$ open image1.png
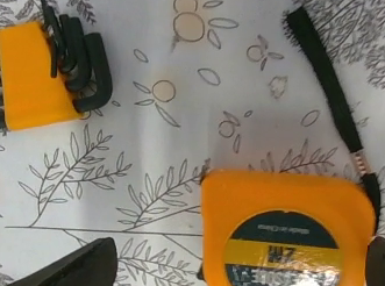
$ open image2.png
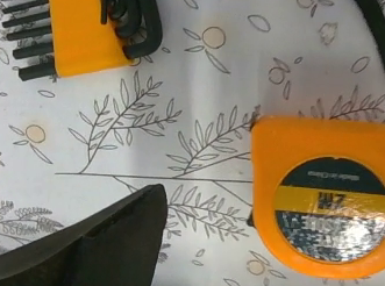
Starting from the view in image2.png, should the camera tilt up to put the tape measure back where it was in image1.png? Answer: Yes
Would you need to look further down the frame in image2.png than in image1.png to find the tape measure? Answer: No
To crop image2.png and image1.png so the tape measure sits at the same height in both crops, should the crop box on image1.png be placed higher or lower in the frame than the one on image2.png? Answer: Lower
